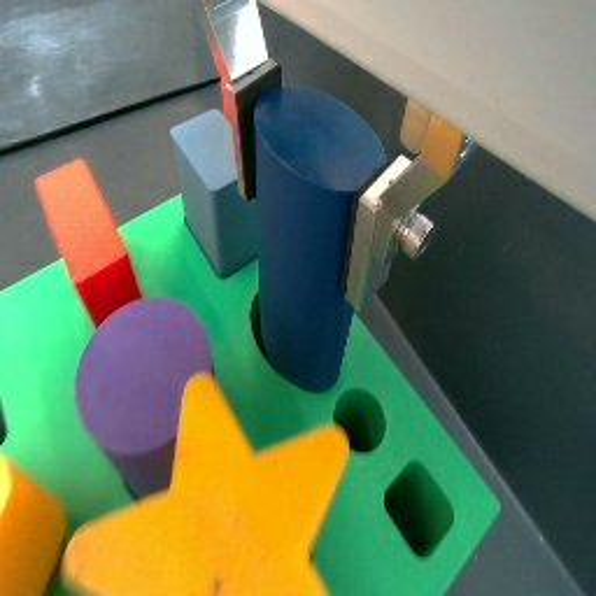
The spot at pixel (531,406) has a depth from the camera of 20.3 cm.
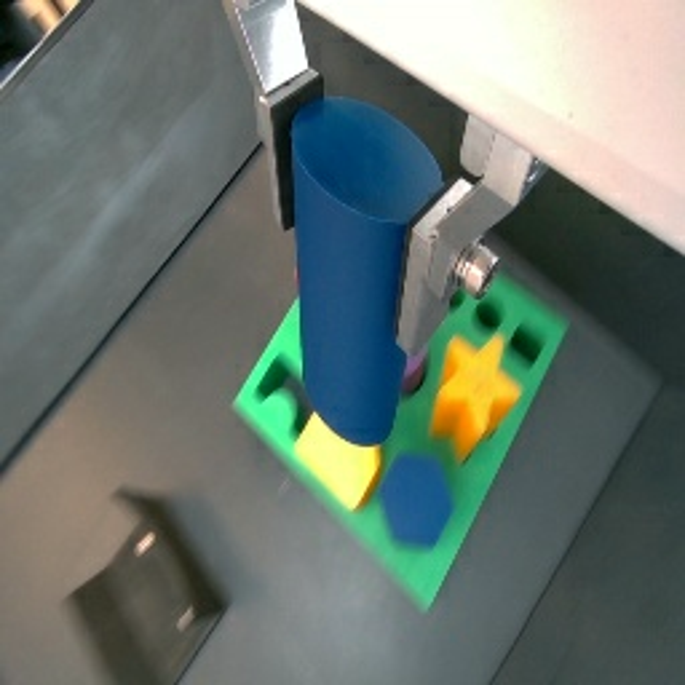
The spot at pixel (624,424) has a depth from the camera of 40.1 cm.
